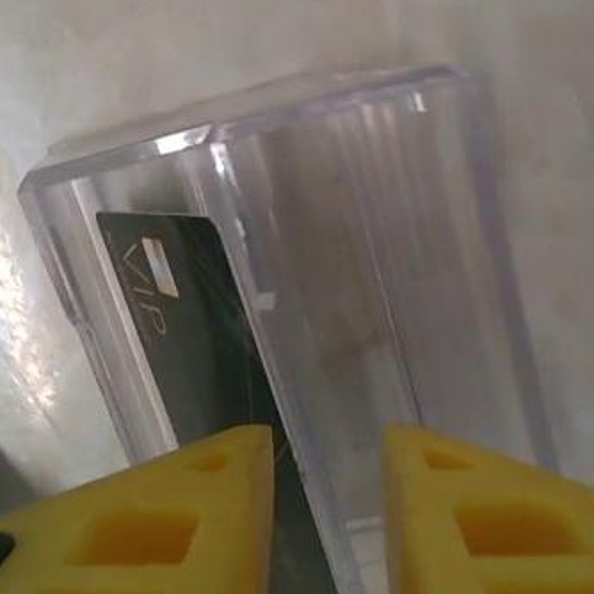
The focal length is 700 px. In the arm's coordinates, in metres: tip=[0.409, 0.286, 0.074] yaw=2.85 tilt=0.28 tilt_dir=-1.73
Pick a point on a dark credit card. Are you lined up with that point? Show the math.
Dark credit card: at (180, 303)
Spot straight below the gripper: (336, 306)
Error right in the image ≈ -0.027 m
Error up in the image ≈ 0.012 m
Image right, in the arm's axes = (cos(yaw), sin(yaw)) = (cos(2.85), sin(2.85)) = (-0.958, 0.287)
Image up, in the arm's axes = (-sin(yaw), cos(yaw)) = (-0.287, -0.958)
Move = error right × image right + error up × image up = -0.027 × (-0.958, 0.287) + 0.012 × (-0.287, -0.958) = (0.022, -0.019) m
Target = tip + move = (0.409, 0.286) + (0.022, -0.019) = (0.431, 0.267) m
Distance to move = √(0.022² + (-0.019)²) = 0.029 m
Lined up (within 0.02 m)? 0.029 ≥ 0.02, so no
